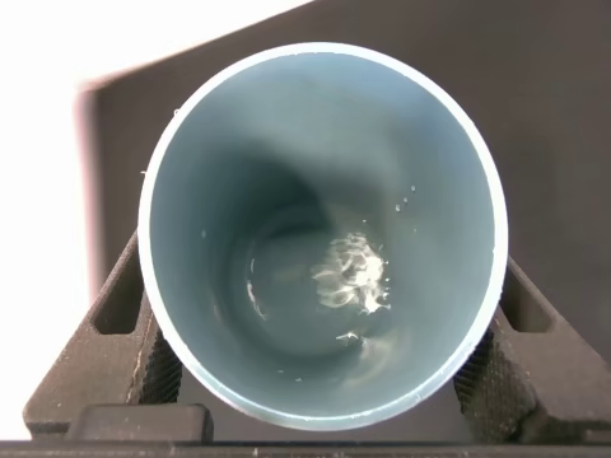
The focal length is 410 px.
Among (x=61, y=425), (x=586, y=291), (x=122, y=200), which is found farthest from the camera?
(x=122, y=200)

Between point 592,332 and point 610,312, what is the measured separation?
1.7cm

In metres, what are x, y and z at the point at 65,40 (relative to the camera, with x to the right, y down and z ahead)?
(-0.257, -0.203, 0.415)

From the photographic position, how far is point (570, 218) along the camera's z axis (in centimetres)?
30.2

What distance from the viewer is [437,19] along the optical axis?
1.172 feet

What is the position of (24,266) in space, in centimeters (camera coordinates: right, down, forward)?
(-25.9, 3.5, 35.5)

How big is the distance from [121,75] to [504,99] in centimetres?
39.2

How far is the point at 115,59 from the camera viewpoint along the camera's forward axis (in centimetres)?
44.2

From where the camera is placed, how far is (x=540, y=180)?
1.025ft

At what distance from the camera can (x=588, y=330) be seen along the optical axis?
0.286 m

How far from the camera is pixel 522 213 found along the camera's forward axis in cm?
31.1

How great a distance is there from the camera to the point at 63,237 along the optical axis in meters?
0.389

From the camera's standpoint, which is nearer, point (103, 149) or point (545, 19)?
point (545, 19)

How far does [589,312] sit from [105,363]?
1.032 ft

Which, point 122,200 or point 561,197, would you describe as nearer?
point 561,197

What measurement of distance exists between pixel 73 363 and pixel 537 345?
0.257 ft

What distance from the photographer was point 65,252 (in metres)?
0.388
